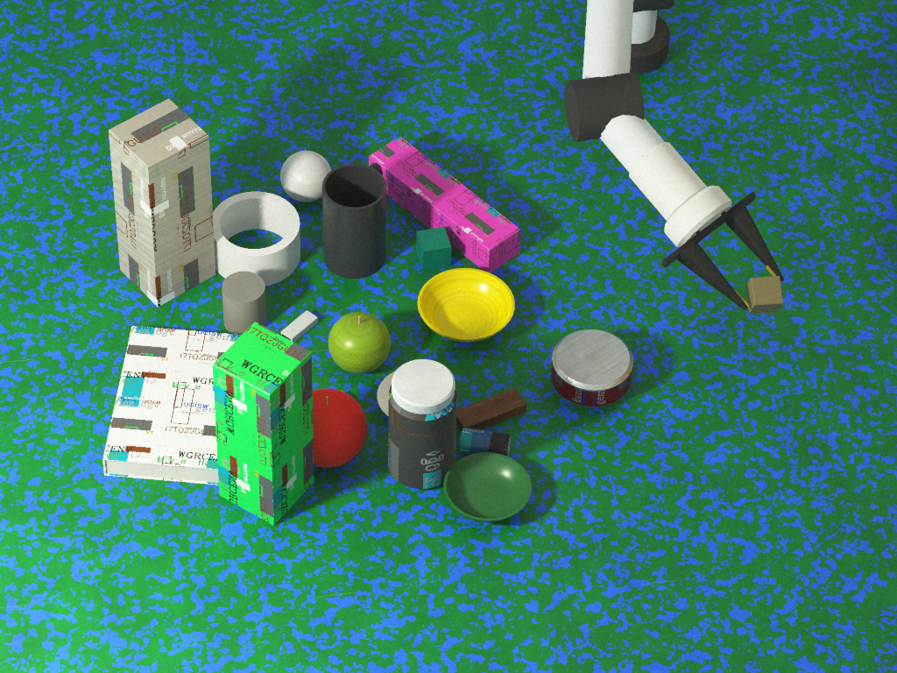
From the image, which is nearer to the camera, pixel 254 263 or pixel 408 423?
pixel 408 423

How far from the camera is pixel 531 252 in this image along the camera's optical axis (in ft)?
10.870

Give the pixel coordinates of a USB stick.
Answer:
(300, 326)

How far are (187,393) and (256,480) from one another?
16.3 cm

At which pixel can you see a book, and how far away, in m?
(166, 407), 3.120 m

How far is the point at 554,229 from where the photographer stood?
131.42 inches

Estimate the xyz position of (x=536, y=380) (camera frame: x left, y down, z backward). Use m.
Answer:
(-0.092, 0.046, -3.189)

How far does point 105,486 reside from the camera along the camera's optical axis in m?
3.081

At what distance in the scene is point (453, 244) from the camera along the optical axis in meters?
3.312

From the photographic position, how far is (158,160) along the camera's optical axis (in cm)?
309.6

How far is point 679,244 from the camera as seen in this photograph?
312.1cm

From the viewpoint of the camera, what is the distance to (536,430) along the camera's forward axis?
3143 mm

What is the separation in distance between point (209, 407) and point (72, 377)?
16.2cm

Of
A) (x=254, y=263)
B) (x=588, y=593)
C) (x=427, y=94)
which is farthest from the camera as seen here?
(x=427, y=94)

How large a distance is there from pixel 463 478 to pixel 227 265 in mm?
376

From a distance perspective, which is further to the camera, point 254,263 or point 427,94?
point 427,94

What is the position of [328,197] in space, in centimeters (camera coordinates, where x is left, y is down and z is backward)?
(12.6, -14.7, -321.2)

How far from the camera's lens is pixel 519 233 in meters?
3.286

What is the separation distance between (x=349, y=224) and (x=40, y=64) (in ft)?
1.627
